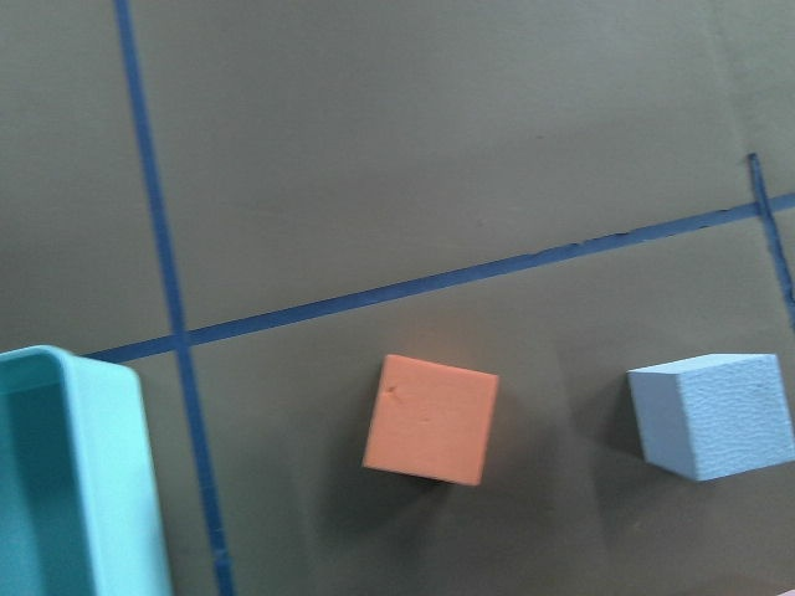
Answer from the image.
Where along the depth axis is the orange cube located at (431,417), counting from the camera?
315 millimetres
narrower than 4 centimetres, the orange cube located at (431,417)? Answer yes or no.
no
